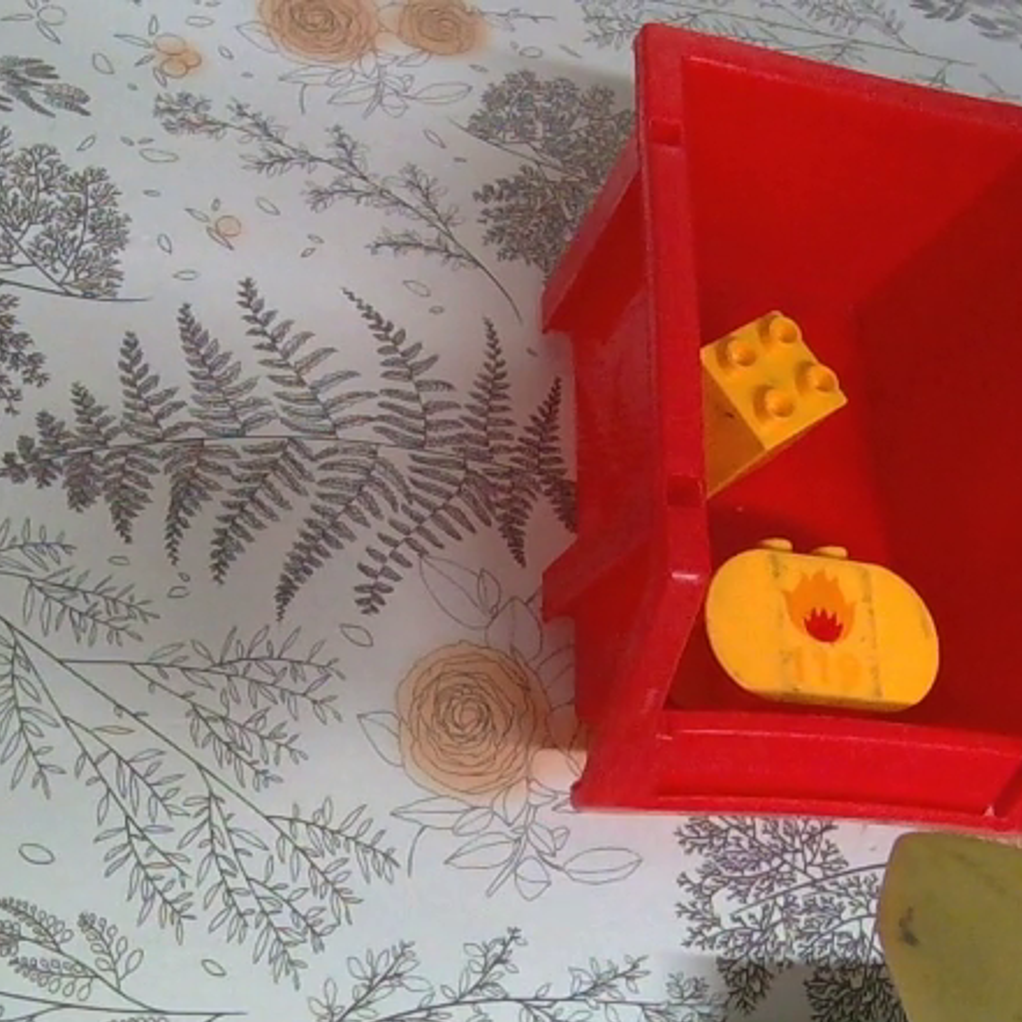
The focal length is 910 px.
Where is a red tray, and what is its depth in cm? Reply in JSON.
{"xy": [916, 221], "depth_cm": 25.5}
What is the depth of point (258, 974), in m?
0.203
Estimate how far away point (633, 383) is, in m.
0.218
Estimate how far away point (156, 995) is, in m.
0.198
